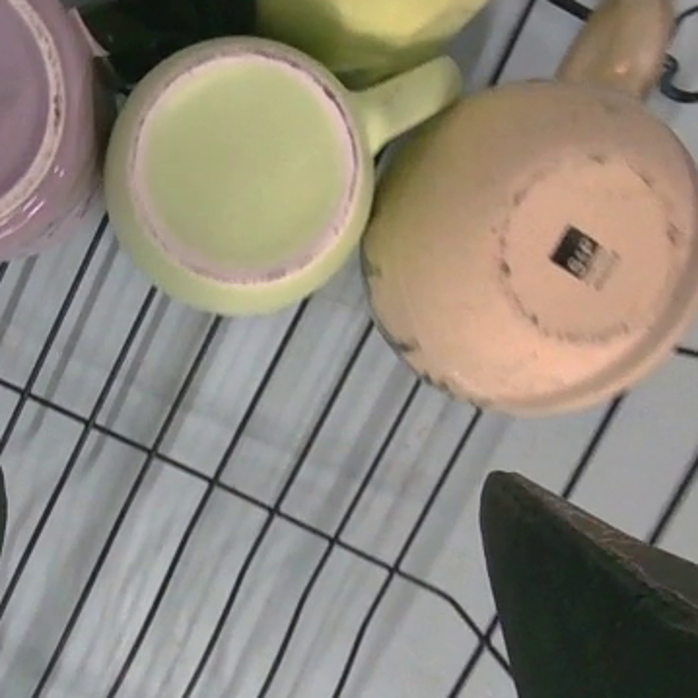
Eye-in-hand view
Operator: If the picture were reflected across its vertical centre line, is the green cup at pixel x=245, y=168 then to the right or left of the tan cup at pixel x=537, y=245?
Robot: Right
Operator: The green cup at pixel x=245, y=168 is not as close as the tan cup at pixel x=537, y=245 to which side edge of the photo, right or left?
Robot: Right
